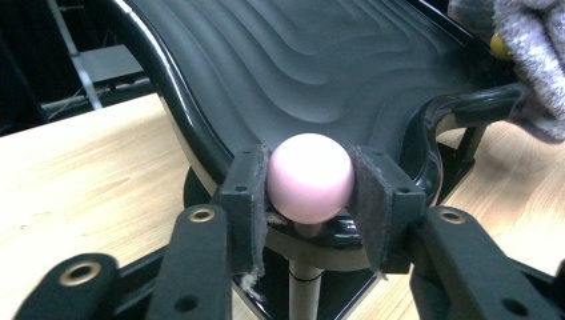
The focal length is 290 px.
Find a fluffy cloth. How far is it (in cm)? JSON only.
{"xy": [528, 20], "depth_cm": 20.4}
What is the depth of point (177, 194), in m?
0.283
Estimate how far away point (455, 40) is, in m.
0.271
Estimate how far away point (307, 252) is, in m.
0.103
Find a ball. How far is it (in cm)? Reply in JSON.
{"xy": [311, 167], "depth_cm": 8.9}
